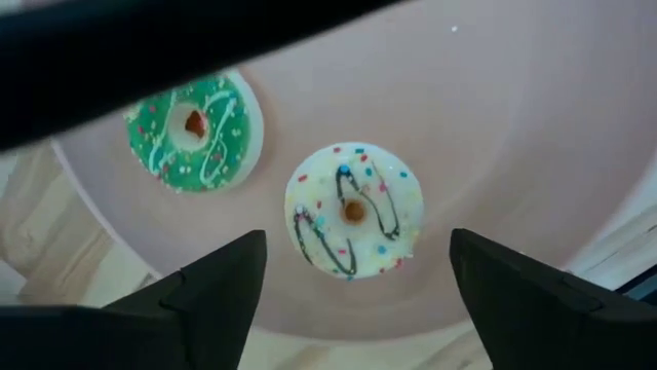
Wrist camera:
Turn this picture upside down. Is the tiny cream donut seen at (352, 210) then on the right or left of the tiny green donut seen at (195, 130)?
left

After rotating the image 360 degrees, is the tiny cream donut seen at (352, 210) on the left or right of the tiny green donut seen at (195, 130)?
right

